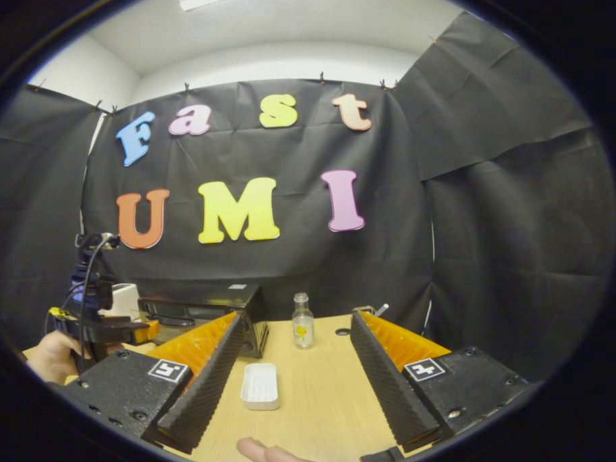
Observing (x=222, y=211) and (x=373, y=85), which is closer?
(x=222, y=211)

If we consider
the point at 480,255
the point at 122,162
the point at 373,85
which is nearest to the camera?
the point at 480,255

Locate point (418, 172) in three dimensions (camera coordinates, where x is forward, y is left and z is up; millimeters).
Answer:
(1028, -600, 356)

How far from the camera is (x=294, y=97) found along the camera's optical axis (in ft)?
3.325

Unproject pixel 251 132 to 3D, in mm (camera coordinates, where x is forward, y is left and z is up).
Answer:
(963, 275, 563)

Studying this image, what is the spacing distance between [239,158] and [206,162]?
164 mm

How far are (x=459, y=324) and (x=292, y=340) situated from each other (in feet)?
2.465

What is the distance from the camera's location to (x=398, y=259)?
3.201 ft

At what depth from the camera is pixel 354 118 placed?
1.031 meters

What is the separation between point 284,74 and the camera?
1.050 metres

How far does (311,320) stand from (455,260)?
28.11 inches

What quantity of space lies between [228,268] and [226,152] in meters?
0.623

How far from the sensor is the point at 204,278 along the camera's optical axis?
0.858 m

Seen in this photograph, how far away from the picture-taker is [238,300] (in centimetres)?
53.0

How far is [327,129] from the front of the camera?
1004mm

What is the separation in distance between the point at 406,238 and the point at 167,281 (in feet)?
3.780

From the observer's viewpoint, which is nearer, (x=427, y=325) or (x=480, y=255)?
(x=480, y=255)

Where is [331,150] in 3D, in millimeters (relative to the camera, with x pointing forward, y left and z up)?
(999, -121, 451)

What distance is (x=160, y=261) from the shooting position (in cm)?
82.4

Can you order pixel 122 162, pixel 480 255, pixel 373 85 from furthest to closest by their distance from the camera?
pixel 373 85, pixel 122 162, pixel 480 255

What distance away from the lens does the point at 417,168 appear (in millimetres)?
1027

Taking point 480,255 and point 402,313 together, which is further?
point 402,313

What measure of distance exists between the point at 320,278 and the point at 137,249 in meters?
0.888
